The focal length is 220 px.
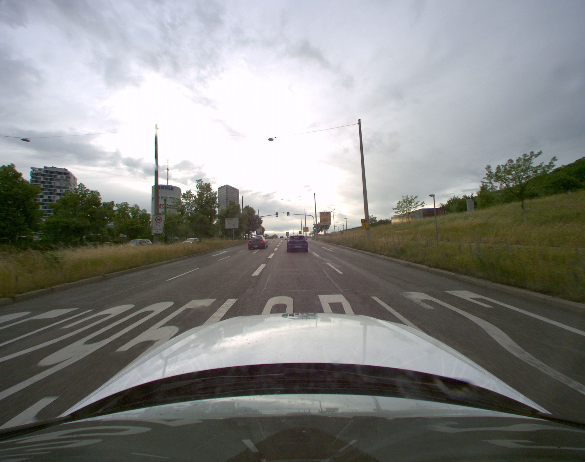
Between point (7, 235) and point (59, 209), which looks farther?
point (59, 209)

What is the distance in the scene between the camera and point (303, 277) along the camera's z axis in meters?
7.51

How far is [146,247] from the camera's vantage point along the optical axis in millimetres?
15150

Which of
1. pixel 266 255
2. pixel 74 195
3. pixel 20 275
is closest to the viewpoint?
pixel 20 275

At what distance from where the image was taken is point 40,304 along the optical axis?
19.2 feet

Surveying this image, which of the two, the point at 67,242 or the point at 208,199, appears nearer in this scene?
the point at 208,199

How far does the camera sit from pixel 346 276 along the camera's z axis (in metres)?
7.45

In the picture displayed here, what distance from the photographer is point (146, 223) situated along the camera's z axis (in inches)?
1810

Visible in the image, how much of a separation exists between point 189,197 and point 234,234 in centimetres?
1728

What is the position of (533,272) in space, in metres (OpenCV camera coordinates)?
(5.94, 1.05, 5.50)

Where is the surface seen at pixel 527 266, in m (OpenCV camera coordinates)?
(6.05, 0.95, 5.73)

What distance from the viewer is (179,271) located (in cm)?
1036

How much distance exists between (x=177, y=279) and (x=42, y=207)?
32.1 meters

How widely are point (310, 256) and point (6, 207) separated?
3393cm

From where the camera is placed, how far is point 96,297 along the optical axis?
623 cm

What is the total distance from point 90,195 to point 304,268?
41.4 meters

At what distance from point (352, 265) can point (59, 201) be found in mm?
44104

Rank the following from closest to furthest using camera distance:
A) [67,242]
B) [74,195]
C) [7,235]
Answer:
[7,235]
[67,242]
[74,195]

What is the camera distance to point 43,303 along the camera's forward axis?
5.89 metres

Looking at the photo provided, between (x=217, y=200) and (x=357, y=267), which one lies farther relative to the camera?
(x=217, y=200)

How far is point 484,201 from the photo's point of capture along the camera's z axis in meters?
43.3

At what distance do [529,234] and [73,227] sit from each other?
47.5 meters

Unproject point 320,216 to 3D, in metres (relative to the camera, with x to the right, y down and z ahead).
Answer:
(4.23, -2.34, 39.24)
